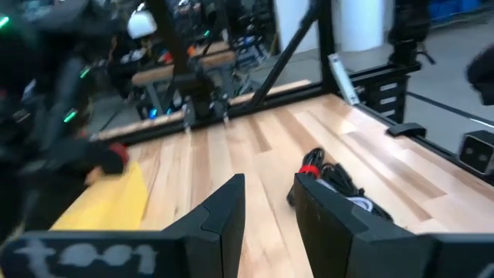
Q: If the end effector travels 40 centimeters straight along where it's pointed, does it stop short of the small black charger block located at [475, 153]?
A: No.
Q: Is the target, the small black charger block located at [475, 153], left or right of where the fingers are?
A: Should be right.
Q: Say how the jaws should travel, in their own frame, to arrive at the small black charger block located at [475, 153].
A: Shift 29.6 centimeters right, 7.3 centimeters down and 21.3 centimeters forward.
